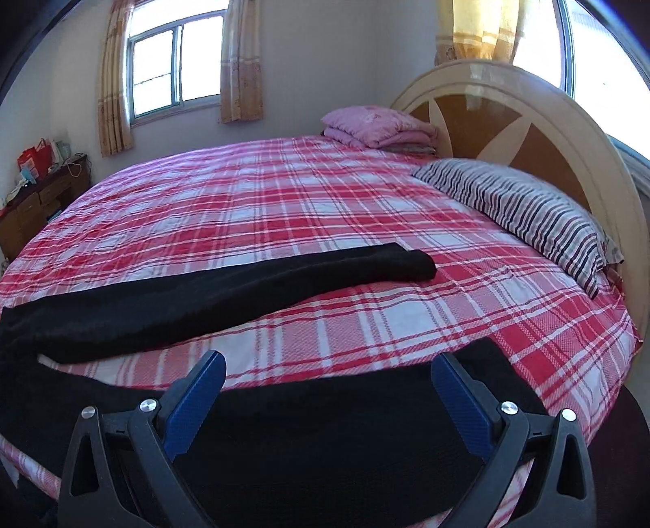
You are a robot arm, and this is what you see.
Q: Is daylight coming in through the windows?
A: Yes, it is.
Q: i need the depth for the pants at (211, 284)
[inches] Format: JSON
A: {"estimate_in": 11.2}
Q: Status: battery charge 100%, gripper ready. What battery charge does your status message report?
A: The status message reports a battery charge of 100%.
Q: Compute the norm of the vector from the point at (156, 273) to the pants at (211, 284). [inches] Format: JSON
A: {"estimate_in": 5.0}
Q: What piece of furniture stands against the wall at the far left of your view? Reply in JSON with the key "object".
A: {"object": "brown wooden cabinet"}
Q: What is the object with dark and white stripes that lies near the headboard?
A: It is a pillow.
